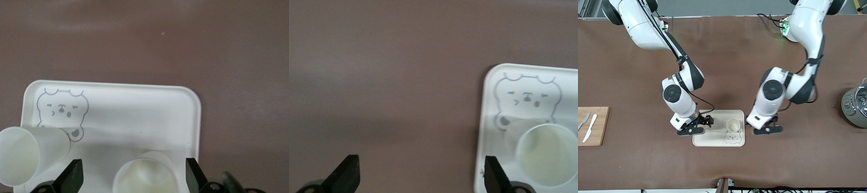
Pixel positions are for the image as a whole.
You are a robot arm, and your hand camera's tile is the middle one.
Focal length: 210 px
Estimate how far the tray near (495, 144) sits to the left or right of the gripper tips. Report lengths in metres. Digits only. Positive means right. 0.103
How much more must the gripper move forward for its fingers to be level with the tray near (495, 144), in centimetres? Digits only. 16.1
